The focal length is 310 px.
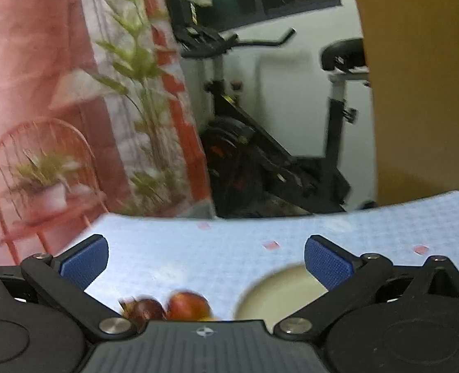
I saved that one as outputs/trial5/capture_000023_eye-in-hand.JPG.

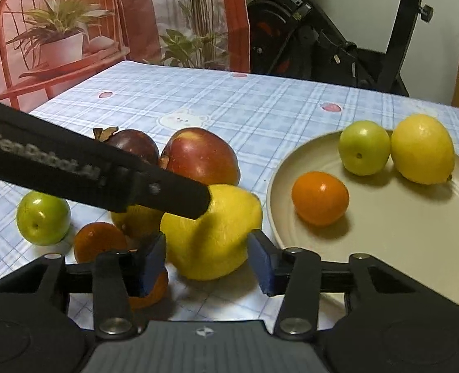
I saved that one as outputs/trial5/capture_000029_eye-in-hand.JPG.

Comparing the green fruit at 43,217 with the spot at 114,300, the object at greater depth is the green fruit at 43,217.
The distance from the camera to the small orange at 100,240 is 18.3 cm.
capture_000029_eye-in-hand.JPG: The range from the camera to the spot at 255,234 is 13.5 cm.
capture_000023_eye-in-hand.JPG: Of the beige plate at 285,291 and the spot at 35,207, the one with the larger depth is the spot at 35,207.
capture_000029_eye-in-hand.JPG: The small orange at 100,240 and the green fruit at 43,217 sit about 5.8 cm from each other.
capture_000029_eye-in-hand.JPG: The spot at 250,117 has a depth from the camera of 35.2 cm.
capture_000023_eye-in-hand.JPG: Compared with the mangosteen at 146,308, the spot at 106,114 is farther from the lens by 68.7 cm.
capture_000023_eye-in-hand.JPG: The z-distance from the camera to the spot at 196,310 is 36.6 cm.
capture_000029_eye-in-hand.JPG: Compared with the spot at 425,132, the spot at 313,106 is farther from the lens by 16.4 cm.
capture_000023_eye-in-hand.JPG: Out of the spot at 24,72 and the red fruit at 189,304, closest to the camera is the red fruit at 189,304.
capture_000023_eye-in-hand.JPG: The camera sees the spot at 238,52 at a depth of 147.9 cm.
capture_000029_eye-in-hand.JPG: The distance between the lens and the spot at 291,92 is 40.2 cm.
